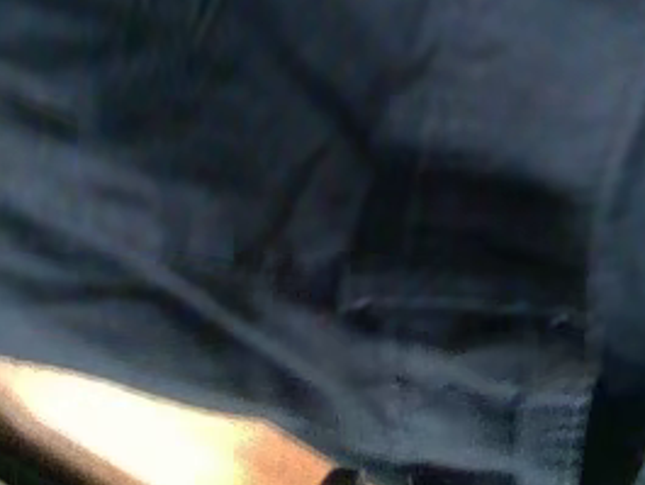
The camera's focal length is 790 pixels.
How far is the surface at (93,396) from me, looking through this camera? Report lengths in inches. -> I'd say 12.6 inches.
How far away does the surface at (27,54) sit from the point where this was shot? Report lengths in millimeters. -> It's roughly 167 millimeters from the lens.
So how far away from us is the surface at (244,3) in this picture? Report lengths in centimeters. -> Close to 17.4 centimeters.
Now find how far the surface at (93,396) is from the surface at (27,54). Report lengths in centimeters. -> Close to 18.6 centimeters.
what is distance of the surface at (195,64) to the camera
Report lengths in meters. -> Roughly 0.172 meters.
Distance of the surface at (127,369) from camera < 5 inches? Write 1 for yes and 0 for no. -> 0
